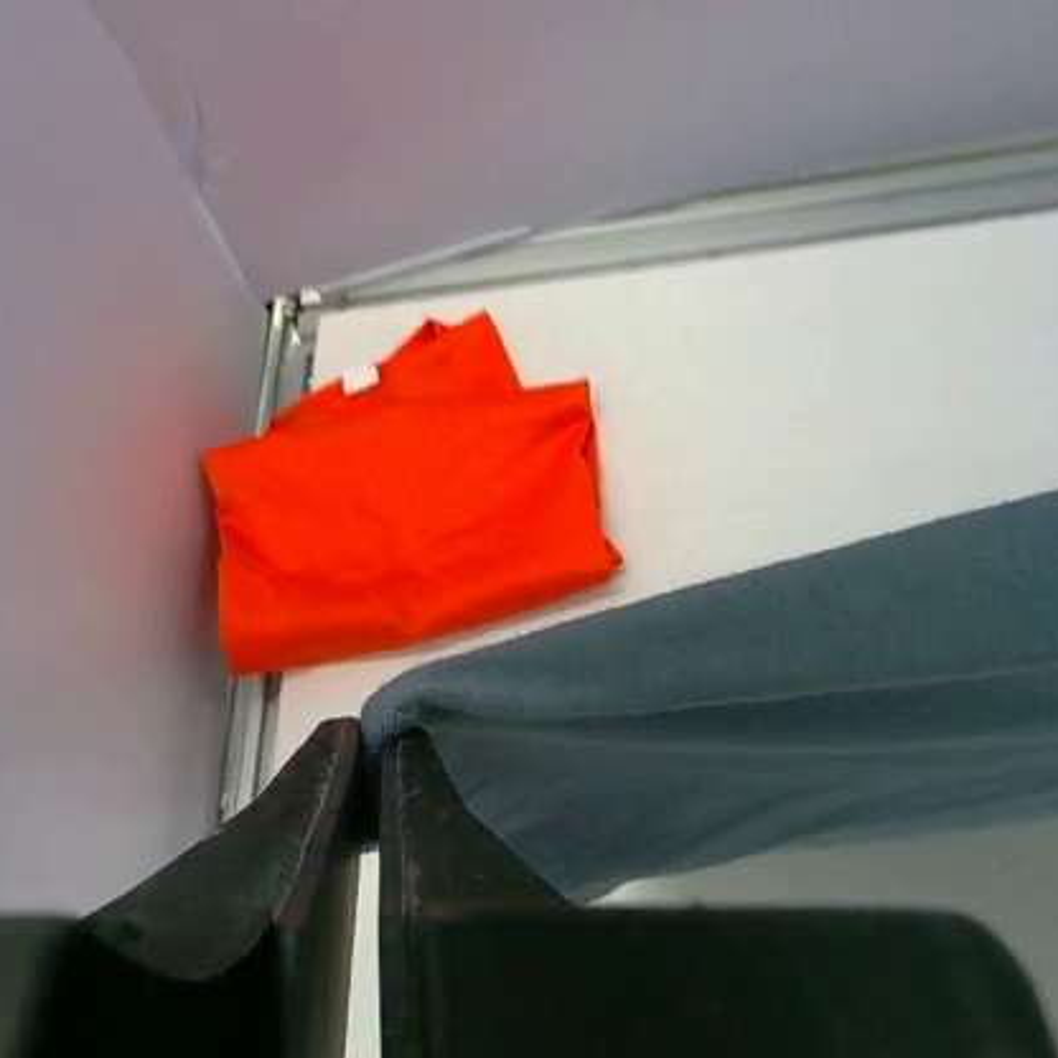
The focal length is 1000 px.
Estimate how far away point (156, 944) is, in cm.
6.7
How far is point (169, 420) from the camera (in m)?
0.639
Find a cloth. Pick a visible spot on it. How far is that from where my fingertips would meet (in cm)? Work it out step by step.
Where the fingertips would meet: pixel (374, 740), depth: about 14.9 cm
Cloth: pixel (418, 507), depth: about 63.6 cm
Ahead = object depth - fingertip depth = 63.6 - 14.9 = 48.7 cm
Right of the fingertips: about 1.0 cm
Down from the fingertips: about -9.3 cm
Total distance = sqrt(ahead^2 + right^2 + down^2) = sqrt(48.7^2 + 1.0^2 + (-9.3)^2) = 49.6 cm
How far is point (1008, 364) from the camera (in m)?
0.590
